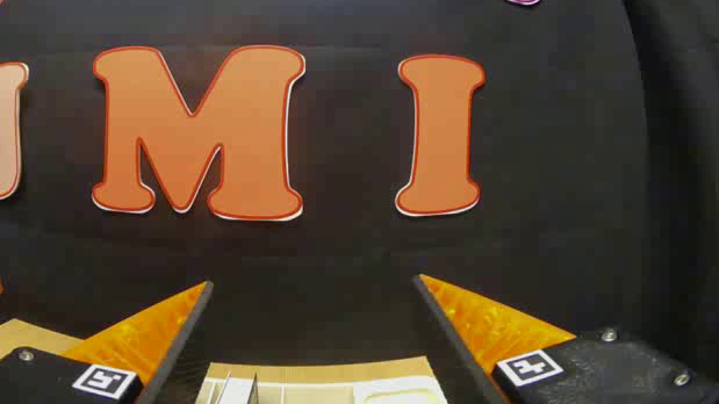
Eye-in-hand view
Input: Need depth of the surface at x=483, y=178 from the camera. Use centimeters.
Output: Depth: 61.1 centimeters.
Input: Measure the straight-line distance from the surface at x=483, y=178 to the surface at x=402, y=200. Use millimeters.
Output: approx 150 millimeters
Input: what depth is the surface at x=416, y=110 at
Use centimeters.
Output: 56.2 centimeters.
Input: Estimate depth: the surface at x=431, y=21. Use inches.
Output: I'd say 21.3 inches.
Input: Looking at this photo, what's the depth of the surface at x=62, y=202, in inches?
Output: 20.2 inches or so.
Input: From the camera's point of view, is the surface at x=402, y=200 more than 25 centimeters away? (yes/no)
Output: yes
